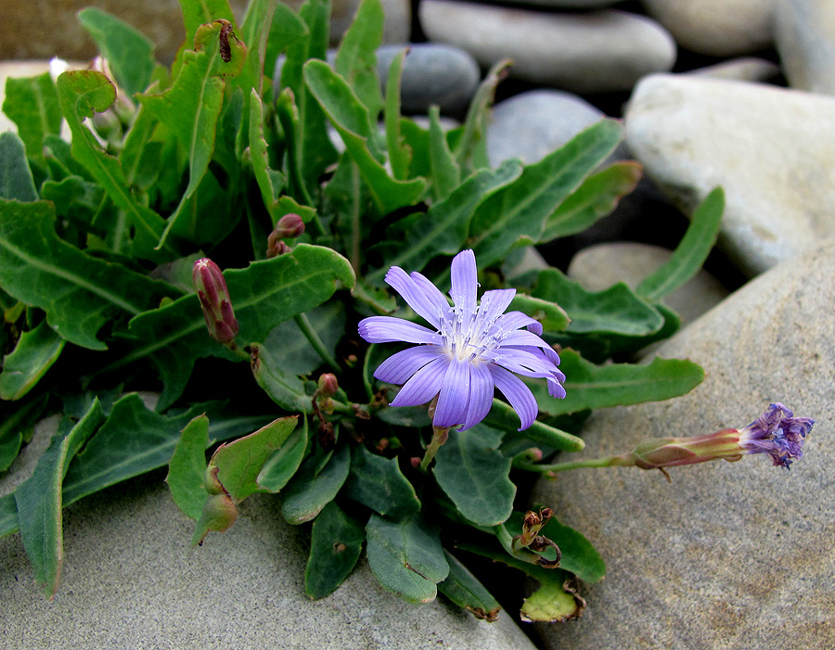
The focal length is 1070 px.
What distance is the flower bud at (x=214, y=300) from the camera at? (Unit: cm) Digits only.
18.2
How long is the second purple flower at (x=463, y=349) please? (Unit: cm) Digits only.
3.5
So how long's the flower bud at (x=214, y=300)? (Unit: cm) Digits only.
1.5
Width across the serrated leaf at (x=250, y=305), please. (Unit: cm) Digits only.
1.4
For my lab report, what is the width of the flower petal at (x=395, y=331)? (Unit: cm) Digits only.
0.4
